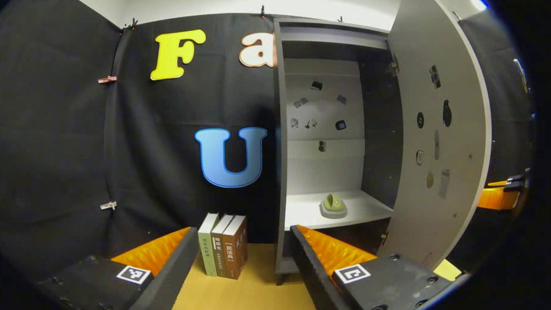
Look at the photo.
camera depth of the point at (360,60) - 681 millimeters
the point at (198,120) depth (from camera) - 854 millimeters
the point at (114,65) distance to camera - 679 millimeters
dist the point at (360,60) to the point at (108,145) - 1273 millimeters
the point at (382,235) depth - 532 millimeters
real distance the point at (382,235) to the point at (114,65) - 1509 millimeters
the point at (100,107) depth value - 645 millimeters
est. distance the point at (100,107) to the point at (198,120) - 542 millimeters
